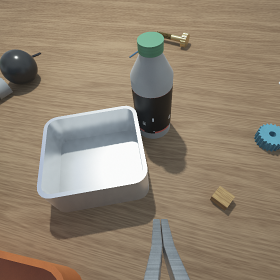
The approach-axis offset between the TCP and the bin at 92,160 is 7 in.
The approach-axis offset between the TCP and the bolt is 15 in.
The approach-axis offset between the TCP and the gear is 7 in.
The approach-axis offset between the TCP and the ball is 11 in.
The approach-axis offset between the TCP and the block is 4 in.
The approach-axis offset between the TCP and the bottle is 5 in.
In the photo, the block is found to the right of the gripper.
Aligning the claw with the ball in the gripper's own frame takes 10 in left and 5 in up.
